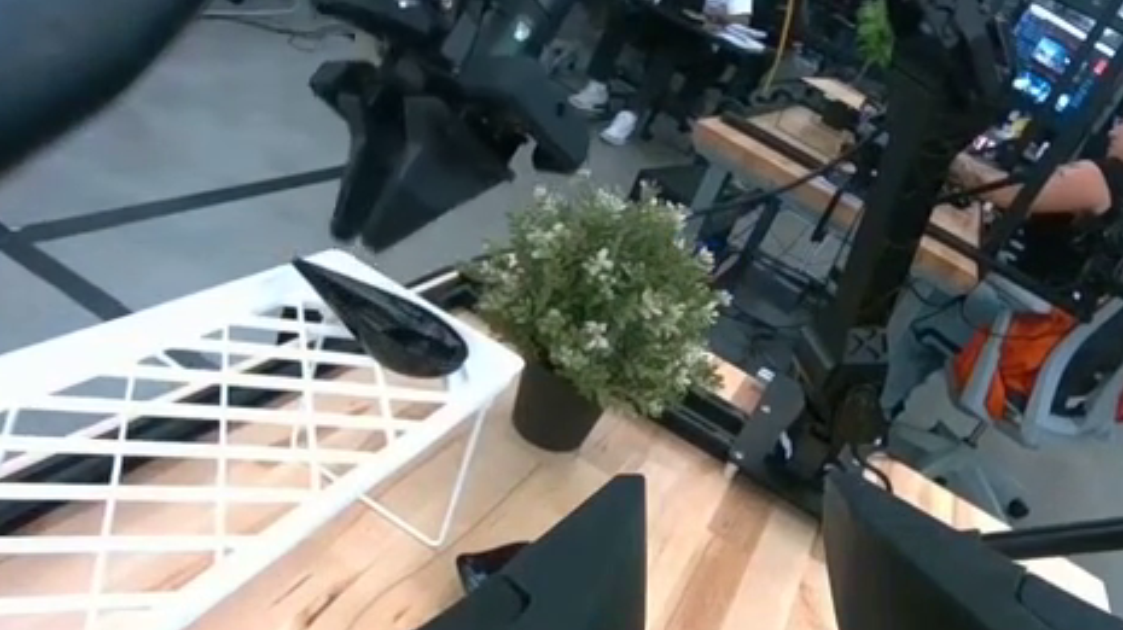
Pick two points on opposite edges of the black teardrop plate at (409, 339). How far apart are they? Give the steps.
True size ≈ 8.2 cm
Edge pixels: (319, 295), (462, 366)
Apparent size = sqrt((462 - 319)^2 + (366 - 295)^2) = 160 px
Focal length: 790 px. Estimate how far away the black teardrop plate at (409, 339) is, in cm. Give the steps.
Distance = focal length * true size / apparent size = 790 * 8.2 / 160 = 40.5 cm
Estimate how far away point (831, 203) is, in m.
1.827
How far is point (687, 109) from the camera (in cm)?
431.4
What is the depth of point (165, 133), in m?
2.608
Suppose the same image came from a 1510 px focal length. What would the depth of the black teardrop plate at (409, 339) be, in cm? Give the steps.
Distance = focal length * true size / apparent size = 1510 * 8.2 / 160 = 77.4 cm
